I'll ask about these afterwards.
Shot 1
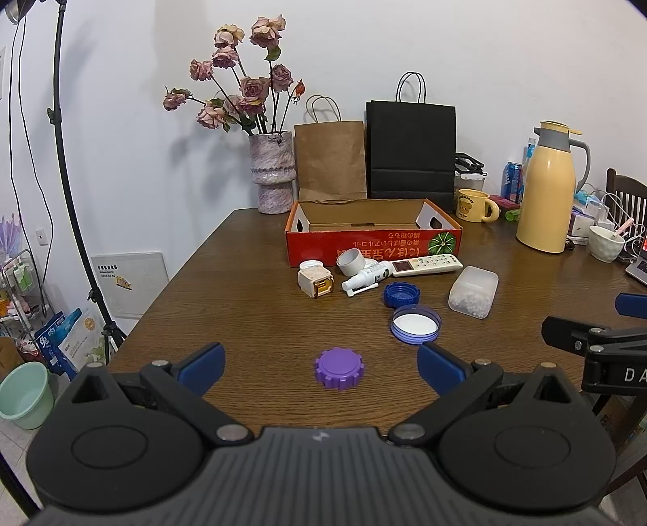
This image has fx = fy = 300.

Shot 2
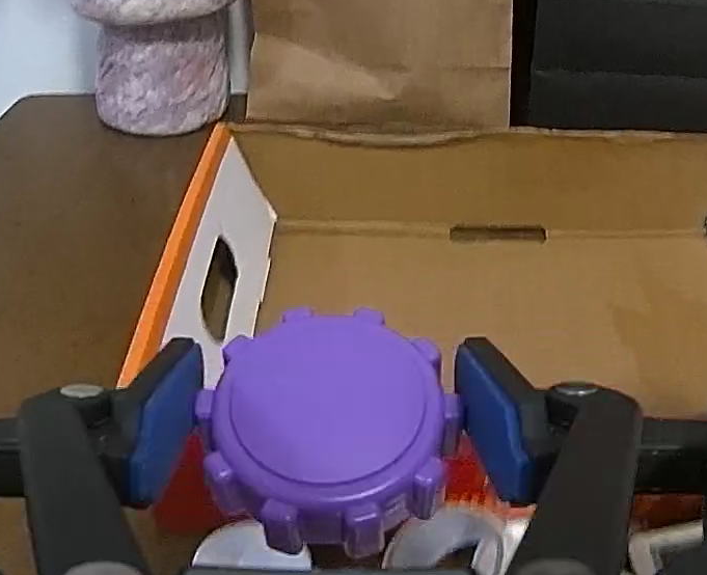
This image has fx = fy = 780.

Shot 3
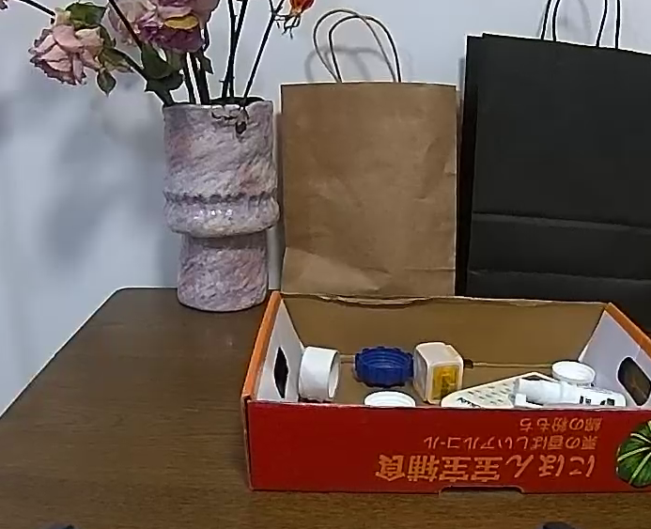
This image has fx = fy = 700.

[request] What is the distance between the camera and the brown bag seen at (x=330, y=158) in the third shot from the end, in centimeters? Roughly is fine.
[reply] 84cm.
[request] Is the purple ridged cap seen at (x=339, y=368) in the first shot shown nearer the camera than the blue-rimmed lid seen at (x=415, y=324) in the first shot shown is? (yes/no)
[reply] Yes.
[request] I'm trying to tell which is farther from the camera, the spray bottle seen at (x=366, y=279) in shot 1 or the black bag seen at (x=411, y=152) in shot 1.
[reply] The black bag.
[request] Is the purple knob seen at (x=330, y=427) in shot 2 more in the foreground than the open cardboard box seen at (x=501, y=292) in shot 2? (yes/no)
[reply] Yes.
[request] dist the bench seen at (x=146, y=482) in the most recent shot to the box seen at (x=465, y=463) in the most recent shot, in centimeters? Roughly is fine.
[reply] 22cm.
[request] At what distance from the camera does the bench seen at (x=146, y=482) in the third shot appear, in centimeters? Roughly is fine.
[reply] 47cm.
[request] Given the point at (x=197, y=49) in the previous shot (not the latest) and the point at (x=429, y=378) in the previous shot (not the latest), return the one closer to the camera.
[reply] The point at (x=429, y=378) in the previous shot (not the latest).
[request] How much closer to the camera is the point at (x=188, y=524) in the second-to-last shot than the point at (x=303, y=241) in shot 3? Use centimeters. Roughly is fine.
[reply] 56cm.
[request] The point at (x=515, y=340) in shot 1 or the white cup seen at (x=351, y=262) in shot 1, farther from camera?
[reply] The white cup seen at (x=351, y=262) in shot 1.
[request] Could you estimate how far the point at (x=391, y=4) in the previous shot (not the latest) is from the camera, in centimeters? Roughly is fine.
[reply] 54cm.
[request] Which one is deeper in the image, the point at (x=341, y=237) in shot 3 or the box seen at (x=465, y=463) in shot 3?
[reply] The point at (x=341, y=237) in shot 3.
